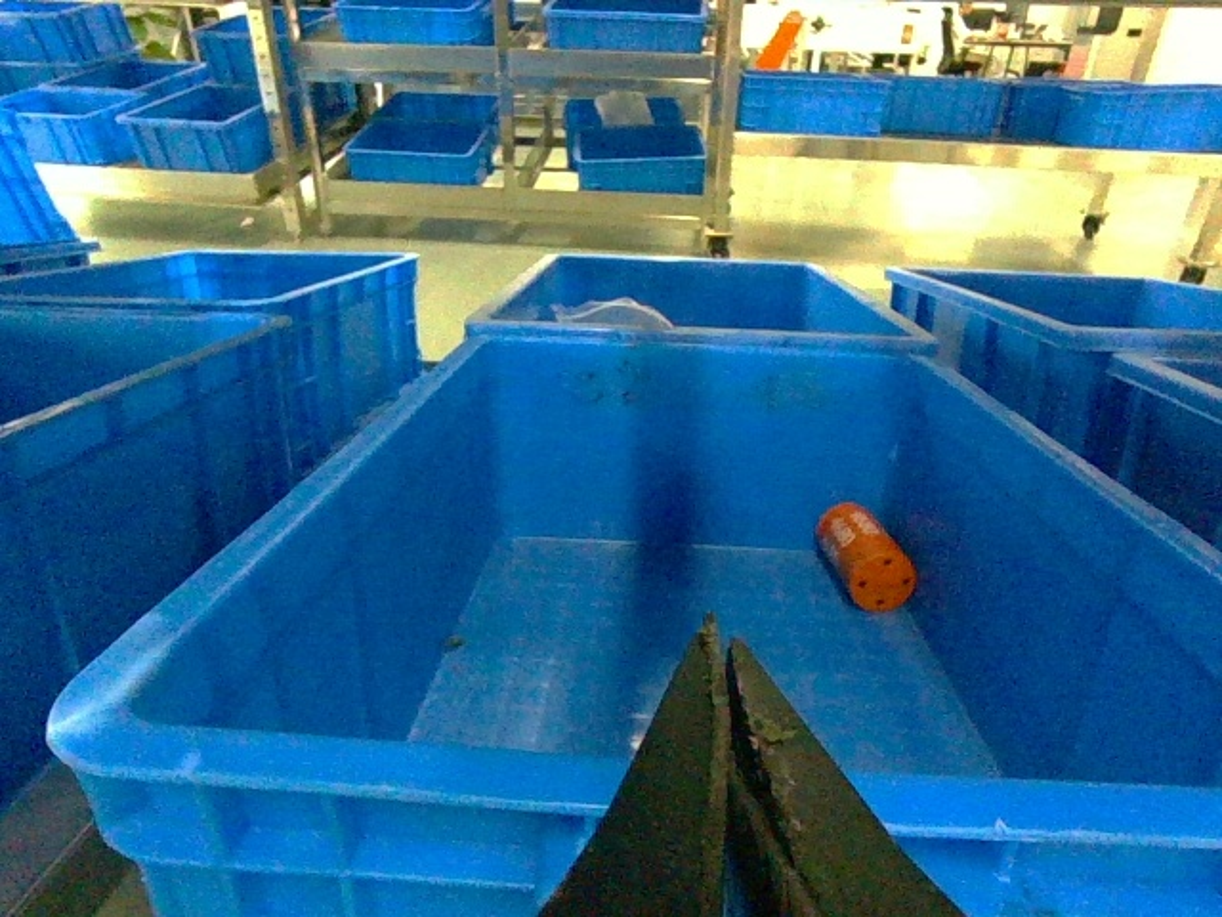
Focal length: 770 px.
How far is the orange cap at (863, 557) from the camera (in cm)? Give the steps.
Actual size ~ 3.9 cm
Edge pixels: (840, 572), (892, 540)
Size in pixels = sqrt((892 - 840)**2 + (572 - 540)**2) = 61 px
Depth = focal length * actual size / size in pixels = 770 * 3.9 / 61 = 49.2 cm
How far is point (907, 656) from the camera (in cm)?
46.1
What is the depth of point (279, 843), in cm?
15.9
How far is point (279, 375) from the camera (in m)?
0.56
